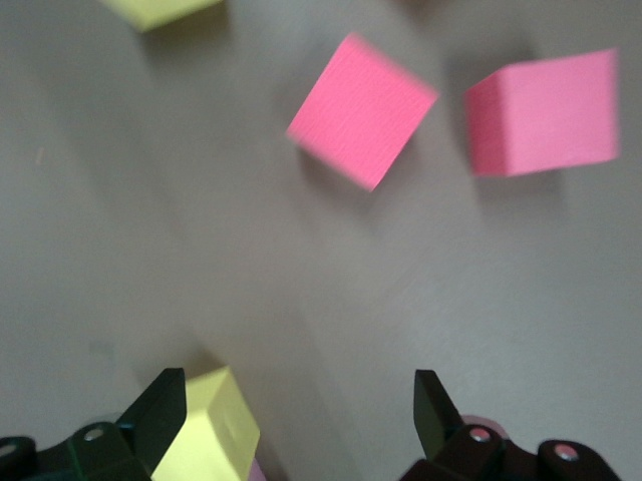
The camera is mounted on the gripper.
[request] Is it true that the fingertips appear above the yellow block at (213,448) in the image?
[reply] Yes.
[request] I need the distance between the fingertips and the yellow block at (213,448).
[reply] 13.2cm.
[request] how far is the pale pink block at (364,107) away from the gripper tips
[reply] 15.0cm.
